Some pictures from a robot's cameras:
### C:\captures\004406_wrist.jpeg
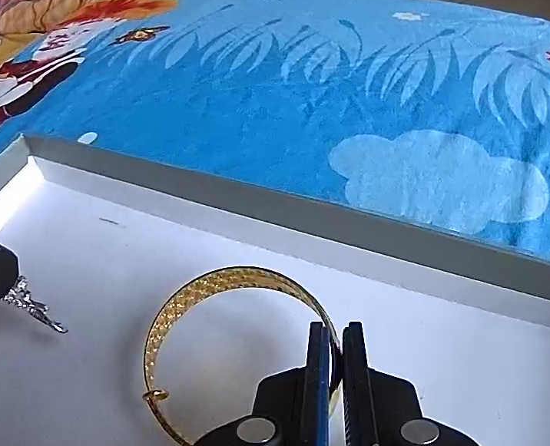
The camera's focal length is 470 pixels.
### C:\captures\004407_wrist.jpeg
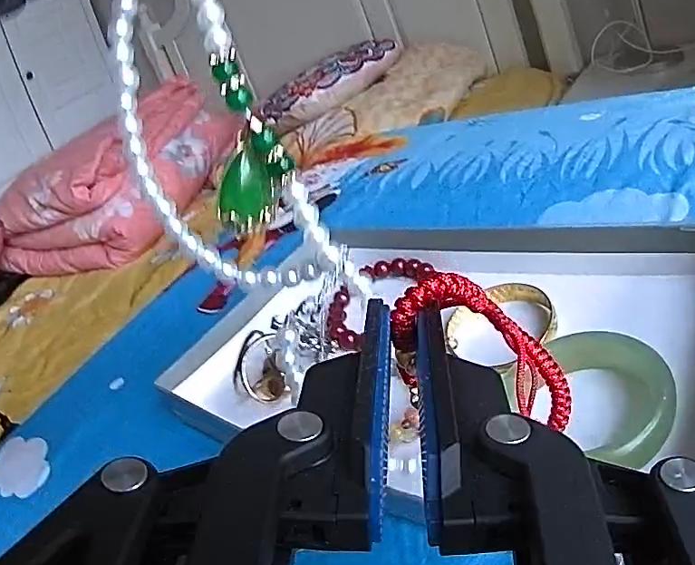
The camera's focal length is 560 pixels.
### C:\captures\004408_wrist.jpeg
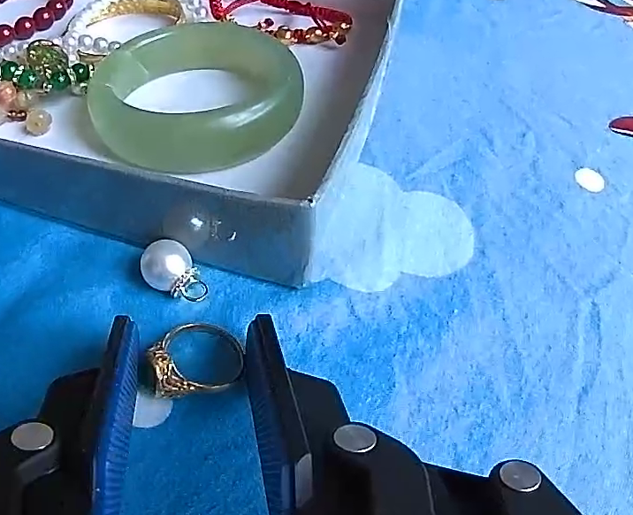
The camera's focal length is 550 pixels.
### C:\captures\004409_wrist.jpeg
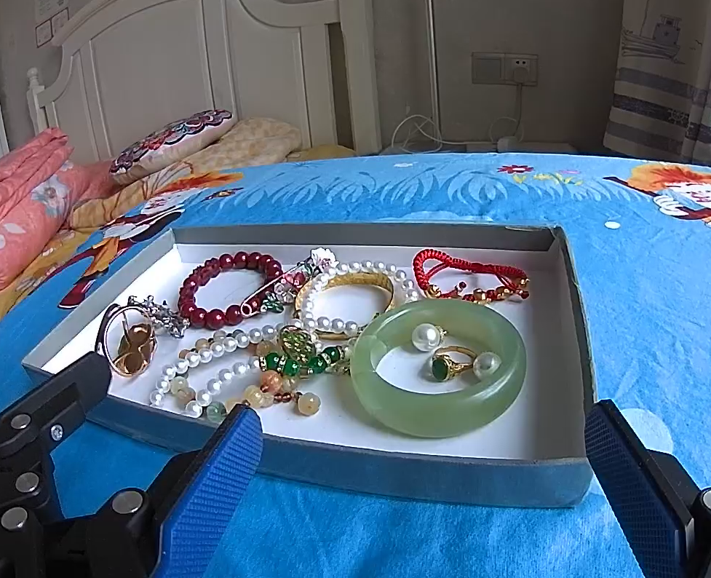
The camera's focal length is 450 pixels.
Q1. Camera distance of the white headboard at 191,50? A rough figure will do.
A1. 1217 mm.

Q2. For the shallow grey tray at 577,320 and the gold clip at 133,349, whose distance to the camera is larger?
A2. The gold clip.

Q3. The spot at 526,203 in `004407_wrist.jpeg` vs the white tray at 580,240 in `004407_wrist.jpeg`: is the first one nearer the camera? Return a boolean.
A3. False

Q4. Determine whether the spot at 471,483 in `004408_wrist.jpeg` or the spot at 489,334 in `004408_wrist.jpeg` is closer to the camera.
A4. The spot at 471,483 in `004408_wrist.jpeg`.

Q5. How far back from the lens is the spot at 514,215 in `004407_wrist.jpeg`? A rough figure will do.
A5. 385 mm.

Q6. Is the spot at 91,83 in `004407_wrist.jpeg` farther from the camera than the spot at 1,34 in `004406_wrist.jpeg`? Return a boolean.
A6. True

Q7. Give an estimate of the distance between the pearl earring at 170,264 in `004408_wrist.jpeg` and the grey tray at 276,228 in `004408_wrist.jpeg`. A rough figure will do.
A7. 30 mm.

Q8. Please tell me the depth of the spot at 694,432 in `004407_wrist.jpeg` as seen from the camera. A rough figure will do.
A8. 185 mm.

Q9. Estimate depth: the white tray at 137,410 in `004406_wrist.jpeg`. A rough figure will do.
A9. 147 mm.

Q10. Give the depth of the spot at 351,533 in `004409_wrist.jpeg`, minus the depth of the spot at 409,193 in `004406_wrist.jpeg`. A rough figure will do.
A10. -56 mm.

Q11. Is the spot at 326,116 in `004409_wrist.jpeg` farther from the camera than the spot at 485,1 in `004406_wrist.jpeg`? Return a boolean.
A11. True

